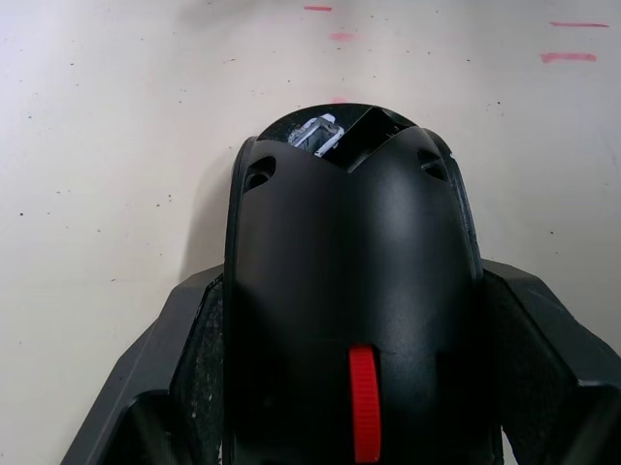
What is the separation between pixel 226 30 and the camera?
0.156 m

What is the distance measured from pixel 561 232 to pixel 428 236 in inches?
2.33

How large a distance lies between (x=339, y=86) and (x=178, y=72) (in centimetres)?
6.3

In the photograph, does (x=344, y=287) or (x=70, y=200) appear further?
(x=70, y=200)

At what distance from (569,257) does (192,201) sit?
0.114m

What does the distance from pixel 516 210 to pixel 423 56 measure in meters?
0.071

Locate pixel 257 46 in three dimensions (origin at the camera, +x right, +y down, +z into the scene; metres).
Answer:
(-0.024, -0.075, 0.152)

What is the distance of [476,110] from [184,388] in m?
0.128

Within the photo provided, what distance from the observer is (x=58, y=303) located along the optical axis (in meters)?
0.107

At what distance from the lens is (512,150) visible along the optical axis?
12.7cm

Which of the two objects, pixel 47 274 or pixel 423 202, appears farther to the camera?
pixel 47 274

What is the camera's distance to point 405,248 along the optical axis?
0.261 feet

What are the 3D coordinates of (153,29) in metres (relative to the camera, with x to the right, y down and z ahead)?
(-0.068, -0.086, 0.158)

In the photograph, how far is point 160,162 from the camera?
12.8 centimetres

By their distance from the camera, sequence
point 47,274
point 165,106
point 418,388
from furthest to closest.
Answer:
point 165,106 > point 47,274 > point 418,388

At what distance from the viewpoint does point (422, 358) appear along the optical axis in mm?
71

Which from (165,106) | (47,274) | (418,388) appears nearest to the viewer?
(418,388)

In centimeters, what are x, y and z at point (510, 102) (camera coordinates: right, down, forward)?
(6.9, -4.7, 13.7)

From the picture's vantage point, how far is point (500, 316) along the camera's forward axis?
75 mm

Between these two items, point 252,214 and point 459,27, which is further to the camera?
point 459,27

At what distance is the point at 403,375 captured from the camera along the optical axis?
0.070 meters

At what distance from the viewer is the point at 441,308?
7.5 cm

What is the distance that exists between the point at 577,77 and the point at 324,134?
0.107 m
